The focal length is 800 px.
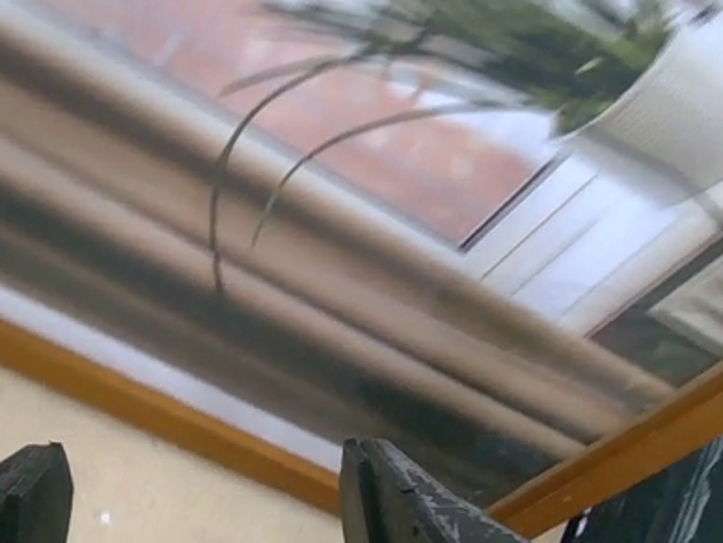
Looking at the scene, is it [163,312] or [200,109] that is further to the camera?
[163,312]

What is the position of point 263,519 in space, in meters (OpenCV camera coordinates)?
(-0.046, 0.114, 0.361)

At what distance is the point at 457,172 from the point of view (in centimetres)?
25.4

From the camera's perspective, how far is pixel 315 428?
0.342 m

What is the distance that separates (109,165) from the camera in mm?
257

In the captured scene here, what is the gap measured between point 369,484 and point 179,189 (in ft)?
0.511

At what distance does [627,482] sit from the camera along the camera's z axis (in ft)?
1.112

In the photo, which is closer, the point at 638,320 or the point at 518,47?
the point at 518,47

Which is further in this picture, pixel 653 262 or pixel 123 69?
pixel 653 262

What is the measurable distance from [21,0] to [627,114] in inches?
6.89

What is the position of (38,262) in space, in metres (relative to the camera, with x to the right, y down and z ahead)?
(-0.121, -0.004, 0.286)

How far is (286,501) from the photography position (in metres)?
0.367

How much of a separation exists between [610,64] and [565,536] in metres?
0.285

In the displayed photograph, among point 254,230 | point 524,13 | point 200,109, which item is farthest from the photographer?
point 254,230

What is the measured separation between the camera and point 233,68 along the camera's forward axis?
23.3cm

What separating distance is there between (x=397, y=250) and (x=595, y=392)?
10.3 cm

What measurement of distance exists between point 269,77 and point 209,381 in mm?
141

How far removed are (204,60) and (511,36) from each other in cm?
8.5

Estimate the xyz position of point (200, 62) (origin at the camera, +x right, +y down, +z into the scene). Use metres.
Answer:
(-0.047, -0.060, 0.232)

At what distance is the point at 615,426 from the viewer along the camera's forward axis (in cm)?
33.0

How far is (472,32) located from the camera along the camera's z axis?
0.225m

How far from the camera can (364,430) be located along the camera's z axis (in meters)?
0.340

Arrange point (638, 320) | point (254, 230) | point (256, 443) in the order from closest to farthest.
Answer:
point (254, 230) → point (638, 320) → point (256, 443)
